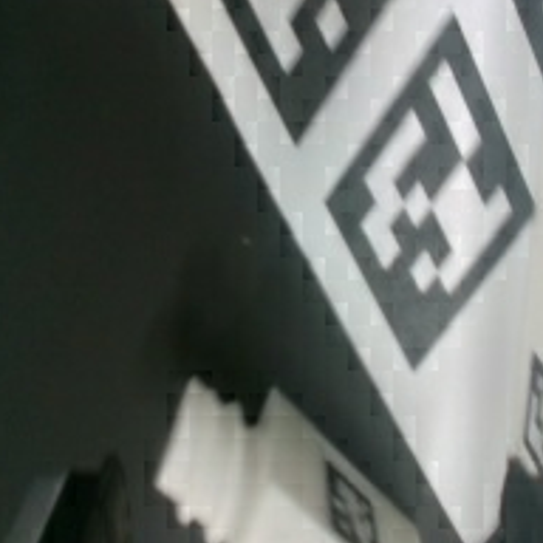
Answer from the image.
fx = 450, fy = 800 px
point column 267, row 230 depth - 143 mm
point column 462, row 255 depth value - 145 mm
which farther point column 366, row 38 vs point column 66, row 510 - Point column 366, row 38
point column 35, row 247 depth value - 144 mm
